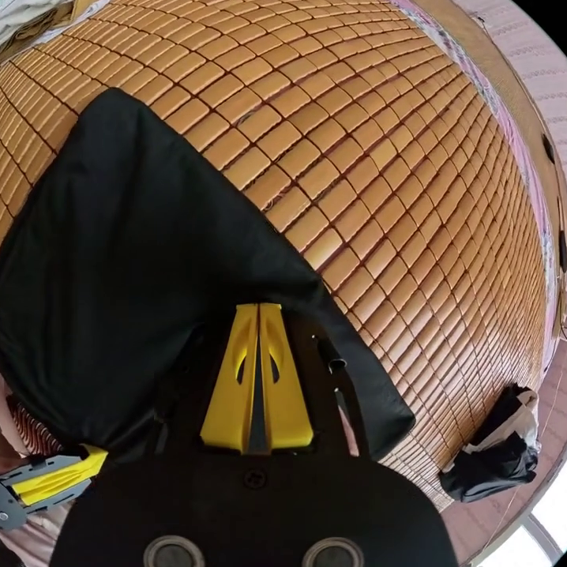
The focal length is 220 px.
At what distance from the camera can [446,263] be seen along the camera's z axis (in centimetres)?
25.7

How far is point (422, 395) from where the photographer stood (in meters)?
0.276

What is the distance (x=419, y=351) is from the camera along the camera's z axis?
26.3cm

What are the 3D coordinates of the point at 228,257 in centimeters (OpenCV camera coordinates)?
(-4.5, -2.2, 17.9)

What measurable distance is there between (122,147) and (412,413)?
47.2 cm

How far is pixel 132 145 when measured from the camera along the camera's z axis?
0.142 m

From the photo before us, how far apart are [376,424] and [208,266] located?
11.37 inches

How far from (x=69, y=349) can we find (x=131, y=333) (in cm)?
8.7

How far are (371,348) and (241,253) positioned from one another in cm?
17.6

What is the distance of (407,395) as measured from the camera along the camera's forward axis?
267 millimetres

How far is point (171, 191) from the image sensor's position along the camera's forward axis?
15.8 cm

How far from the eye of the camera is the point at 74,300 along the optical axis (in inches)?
5.89

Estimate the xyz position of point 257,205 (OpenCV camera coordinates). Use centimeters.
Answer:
(-2.2, -6.8, 18.6)

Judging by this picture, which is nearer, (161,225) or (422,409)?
(161,225)

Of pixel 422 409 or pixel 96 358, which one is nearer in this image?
pixel 96 358

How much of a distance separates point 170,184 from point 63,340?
0.191m

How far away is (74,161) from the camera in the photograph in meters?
0.128

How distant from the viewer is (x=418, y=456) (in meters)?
0.300

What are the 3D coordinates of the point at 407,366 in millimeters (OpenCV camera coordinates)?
(166, 104, 259)

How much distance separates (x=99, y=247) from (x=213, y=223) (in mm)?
107
